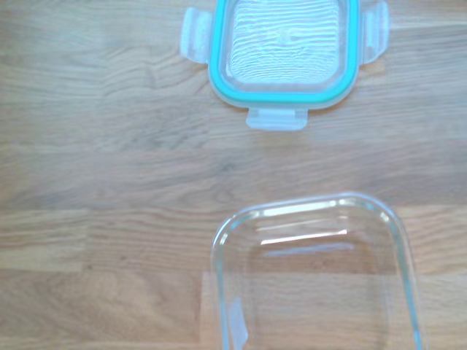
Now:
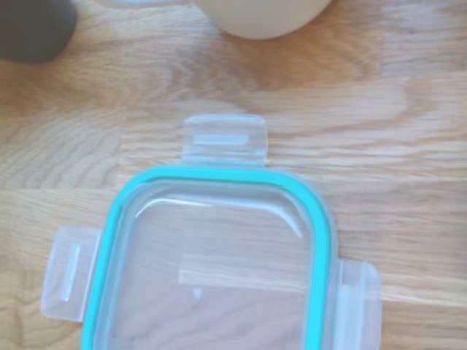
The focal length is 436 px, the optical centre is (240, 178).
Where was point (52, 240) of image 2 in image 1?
[170, 27]
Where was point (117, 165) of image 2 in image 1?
out of view
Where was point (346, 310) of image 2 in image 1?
[367, 35]
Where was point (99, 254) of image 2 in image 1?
[214, 25]
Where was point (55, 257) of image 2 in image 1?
[177, 34]
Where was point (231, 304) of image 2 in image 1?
[302, 43]
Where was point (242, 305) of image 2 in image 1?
[308, 43]
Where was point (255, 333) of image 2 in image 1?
[317, 54]
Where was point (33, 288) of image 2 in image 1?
[160, 54]
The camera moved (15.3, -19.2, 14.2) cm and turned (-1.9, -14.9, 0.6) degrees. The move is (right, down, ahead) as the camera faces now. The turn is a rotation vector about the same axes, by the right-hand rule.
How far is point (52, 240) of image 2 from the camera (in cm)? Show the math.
Same point in image 1: (170, 27)
Lens distortion: small
With the camera's turn undone = (170, 27) rotated by (1.9, 14.9, -0.6) degrees = (282, 12)
Shift in x = 282 − 52 = 230 px
Pixels from centre = 282 − 240 = 42 px
Depth = (focal length × move right − pixels from centre × move ahead) ÷ shift = (436 × 15.3 − 42 × 14.2) ÷ 230 = (6670.8 − 596.4) ÷ 230 = 6074.4 ÷ 230 = 26.4 cm
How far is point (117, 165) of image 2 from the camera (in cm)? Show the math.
Same point in image 1: out of view, so can't triangulate
Depth by eye ≈ 26.1 cm
